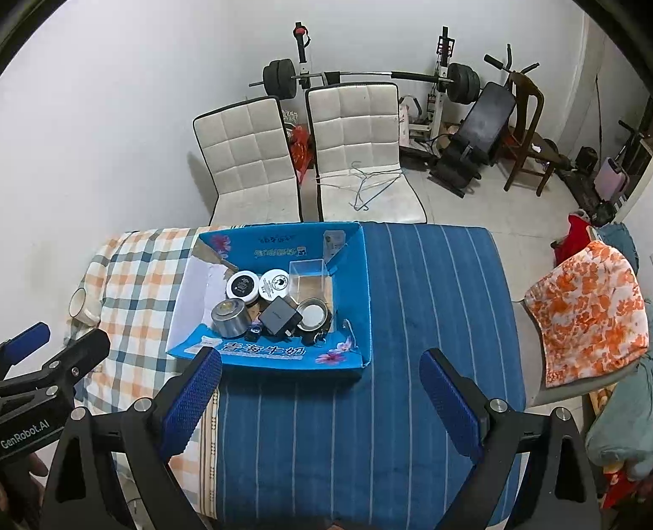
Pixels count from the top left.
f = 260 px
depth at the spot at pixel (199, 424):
379 mm
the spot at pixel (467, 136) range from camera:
1391 mm
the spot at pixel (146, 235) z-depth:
637 mm
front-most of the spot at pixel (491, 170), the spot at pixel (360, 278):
The spot at pixel (360, 278)
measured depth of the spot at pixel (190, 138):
1071 mm
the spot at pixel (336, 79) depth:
1425 mm
